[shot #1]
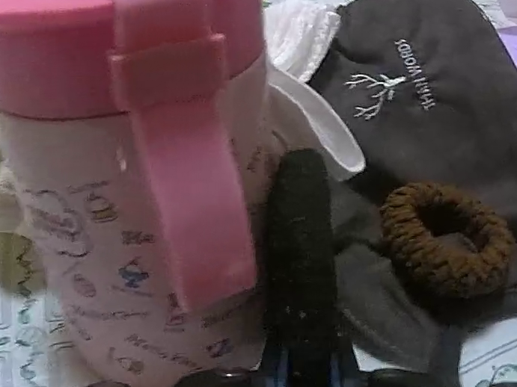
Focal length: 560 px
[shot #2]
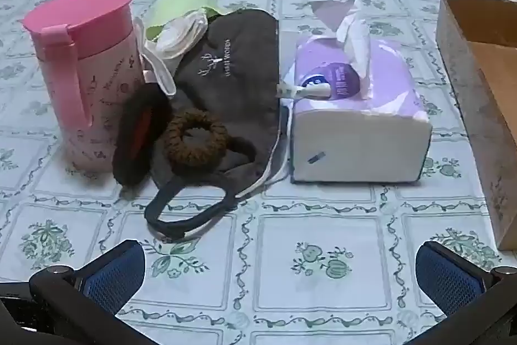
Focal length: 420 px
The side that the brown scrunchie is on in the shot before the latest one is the right.
